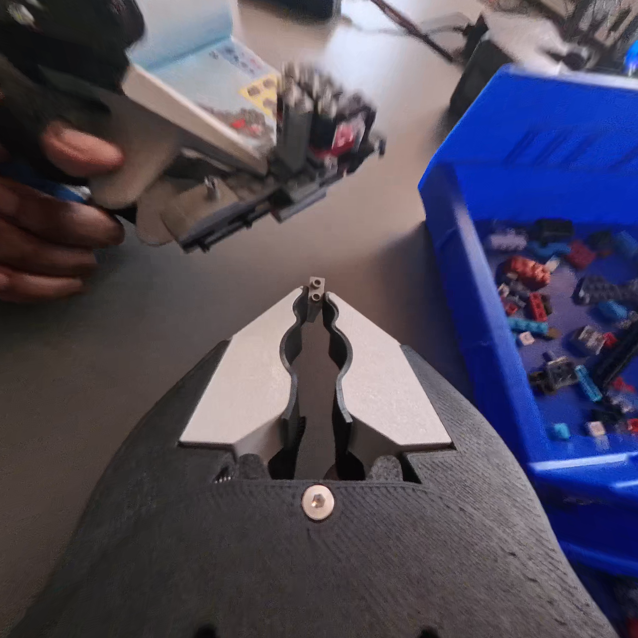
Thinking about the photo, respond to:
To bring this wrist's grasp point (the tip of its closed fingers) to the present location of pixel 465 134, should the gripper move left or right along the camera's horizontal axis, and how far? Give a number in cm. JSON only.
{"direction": "right", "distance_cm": 9.9}

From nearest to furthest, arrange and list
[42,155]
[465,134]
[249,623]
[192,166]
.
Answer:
[249,623] → [42,155] → [192,166] → [465,134]

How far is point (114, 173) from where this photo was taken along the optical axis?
121 mm

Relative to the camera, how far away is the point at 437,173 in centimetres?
18.9

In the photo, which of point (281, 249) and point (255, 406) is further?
point (281, 249)

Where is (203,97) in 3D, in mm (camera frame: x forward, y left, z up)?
(255, 110, 211)

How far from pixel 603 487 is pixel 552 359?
0.121m

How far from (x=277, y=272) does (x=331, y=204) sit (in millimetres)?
82

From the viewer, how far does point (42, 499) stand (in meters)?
0.136

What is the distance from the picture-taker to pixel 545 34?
13.50 inches

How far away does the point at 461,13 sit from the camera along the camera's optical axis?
0.393 meters

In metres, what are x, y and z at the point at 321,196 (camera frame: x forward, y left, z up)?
(0.148, -0.002, 0.068)

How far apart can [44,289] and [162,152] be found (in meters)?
0.099

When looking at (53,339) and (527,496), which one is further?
(53,339)

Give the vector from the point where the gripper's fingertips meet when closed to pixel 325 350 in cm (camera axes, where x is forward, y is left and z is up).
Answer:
(3.1, -0.6, -3.7)

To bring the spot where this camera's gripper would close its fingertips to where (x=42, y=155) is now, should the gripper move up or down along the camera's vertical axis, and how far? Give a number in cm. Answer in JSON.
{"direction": "up", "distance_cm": 5.1}

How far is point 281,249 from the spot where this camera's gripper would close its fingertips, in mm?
74

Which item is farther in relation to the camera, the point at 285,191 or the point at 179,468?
the point at 285,191

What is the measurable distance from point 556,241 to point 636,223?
0.102 meters

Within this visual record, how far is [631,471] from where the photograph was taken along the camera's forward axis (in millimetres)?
112

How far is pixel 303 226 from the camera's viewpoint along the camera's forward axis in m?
0.219

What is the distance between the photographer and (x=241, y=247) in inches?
8.06

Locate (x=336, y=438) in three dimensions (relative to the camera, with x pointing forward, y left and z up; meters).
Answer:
(0.158, -0.011, -0.070)

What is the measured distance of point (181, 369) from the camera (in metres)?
0.167

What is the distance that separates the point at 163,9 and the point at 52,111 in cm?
24.4

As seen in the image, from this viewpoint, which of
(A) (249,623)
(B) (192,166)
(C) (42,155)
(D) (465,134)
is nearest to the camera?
(A) (249,623)

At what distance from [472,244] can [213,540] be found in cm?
18.7
